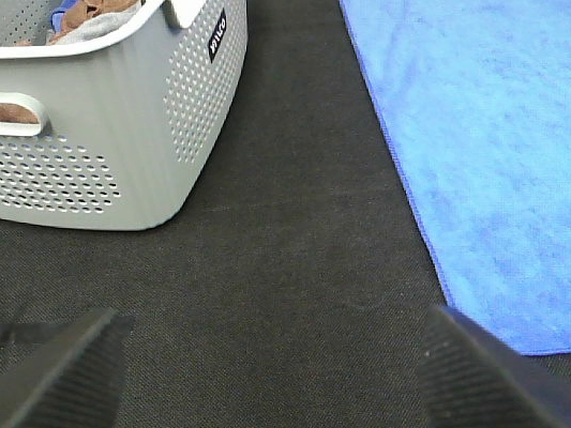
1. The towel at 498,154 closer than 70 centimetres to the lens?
Yes
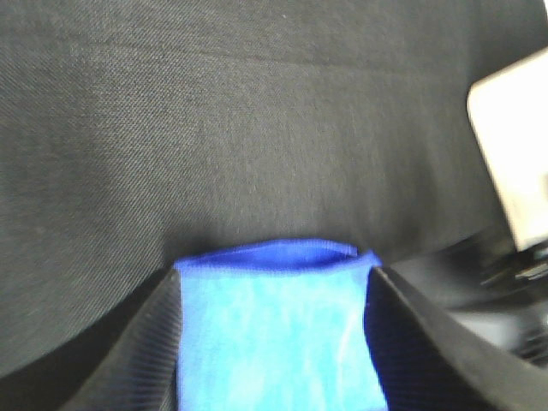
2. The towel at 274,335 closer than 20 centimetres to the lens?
No
